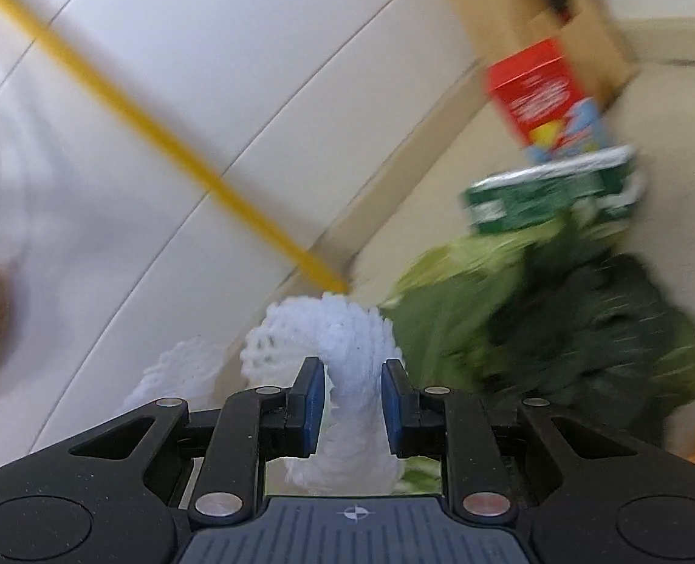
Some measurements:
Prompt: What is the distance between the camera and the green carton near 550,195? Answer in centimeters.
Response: Depth: 28.2 centimeters.

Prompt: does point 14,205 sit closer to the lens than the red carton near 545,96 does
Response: no

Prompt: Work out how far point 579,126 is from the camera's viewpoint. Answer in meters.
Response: It's roughly 0.297 meters from the lens.

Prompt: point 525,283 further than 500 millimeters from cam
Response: no

